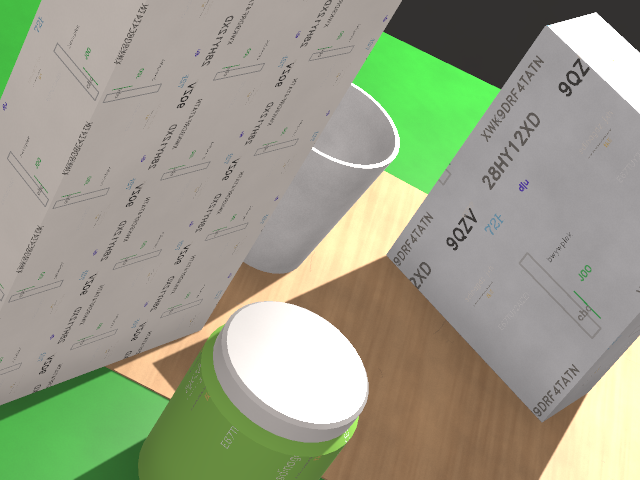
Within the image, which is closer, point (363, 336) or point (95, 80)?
point (95, 80)

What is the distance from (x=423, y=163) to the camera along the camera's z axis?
1.12m

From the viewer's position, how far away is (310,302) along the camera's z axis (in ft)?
3.11

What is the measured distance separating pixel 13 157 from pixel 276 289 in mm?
309

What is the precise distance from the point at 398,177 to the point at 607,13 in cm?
45.3

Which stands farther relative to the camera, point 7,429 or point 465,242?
point 465,242

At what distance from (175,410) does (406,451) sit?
0.640 feet

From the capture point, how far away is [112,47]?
59.9 cm

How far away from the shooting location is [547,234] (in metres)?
0.93

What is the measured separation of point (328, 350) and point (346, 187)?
0.545 feet

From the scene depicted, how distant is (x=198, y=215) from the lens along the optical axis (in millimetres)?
759

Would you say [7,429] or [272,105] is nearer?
[272,105]

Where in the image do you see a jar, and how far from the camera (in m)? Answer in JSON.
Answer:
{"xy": [260, 401], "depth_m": 0.703}

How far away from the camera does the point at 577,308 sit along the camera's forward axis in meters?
0.93

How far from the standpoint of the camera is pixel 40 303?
2.352ft

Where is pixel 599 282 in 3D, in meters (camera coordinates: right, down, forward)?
(0.175, 0.027, 0.911)

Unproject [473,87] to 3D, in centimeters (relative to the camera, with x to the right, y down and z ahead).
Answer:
(13.0, -12.9, 123.5)

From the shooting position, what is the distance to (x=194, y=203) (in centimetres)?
74.5
